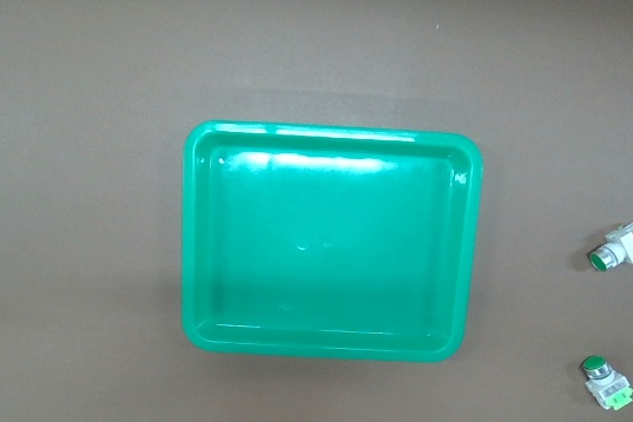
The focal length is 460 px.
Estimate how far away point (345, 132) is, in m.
0.504
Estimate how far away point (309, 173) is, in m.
0.535
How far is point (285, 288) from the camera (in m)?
0.558
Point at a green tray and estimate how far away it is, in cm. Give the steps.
Location: (330, 236)
Endpoints: (183, 234), (473, 249)
Apparent size = √((473 − 183)² + (249 − 234)²) = 290 px
Physical size ≈ 33.0 cm
Depth = focal length × physical size / apparent size = 460 × 33.0 / 290 = 52.3 cm
